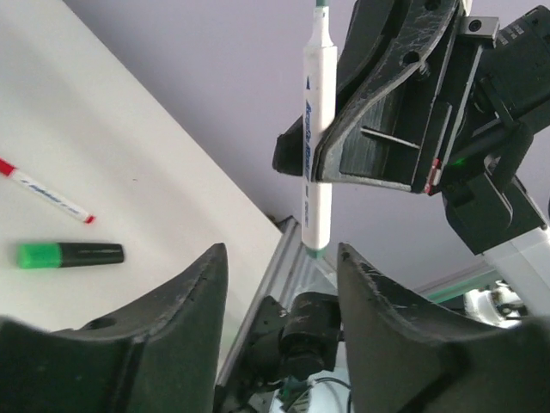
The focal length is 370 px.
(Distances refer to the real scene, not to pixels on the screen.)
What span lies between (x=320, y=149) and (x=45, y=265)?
342 mm

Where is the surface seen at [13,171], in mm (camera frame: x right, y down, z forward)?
(-277, -37, 396)

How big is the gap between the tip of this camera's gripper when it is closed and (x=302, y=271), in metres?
0.556

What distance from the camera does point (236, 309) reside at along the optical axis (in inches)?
21.16

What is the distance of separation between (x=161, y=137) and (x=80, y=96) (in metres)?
0.126

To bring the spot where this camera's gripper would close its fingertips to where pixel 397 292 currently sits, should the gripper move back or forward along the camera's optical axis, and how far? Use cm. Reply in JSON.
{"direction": "back", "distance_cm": 5.5}

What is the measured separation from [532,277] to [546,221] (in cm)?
4.9

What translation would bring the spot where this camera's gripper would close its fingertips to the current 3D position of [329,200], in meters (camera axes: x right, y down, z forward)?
(0.021, -0.021, 0.012)

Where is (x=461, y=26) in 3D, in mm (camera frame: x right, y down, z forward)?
(97, -94, 188)

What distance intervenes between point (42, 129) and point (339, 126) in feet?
1.440

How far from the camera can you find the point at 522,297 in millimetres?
315

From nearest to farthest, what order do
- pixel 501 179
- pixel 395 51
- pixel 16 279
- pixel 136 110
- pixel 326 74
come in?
pixel 326 74 → pixel 395 51 → pixel 501 179 → pixel 16 279 → pixel 136 110

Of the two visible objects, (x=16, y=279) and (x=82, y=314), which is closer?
(x=16, y=279)

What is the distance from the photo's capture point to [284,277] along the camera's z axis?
64.7 centimetres

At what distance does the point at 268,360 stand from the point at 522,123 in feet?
1.254

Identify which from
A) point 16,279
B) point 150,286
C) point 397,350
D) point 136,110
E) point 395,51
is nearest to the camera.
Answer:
point 397,350

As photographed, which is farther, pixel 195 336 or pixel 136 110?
pixel 136 110

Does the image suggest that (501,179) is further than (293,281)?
No

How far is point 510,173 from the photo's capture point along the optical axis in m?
0.260

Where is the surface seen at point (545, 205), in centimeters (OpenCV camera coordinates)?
(45.5, -0.2, 60.2)

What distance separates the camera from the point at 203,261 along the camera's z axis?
0.123 m

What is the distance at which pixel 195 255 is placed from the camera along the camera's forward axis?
0.529m

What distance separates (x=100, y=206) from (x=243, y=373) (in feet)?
0.912

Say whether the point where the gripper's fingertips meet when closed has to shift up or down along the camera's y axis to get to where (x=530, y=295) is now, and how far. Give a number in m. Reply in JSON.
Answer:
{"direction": "down", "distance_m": 0.059}

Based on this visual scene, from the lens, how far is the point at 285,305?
61.2 cm

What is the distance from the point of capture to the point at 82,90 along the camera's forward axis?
52.8 centimetres

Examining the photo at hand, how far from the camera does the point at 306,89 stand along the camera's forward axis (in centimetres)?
14.5
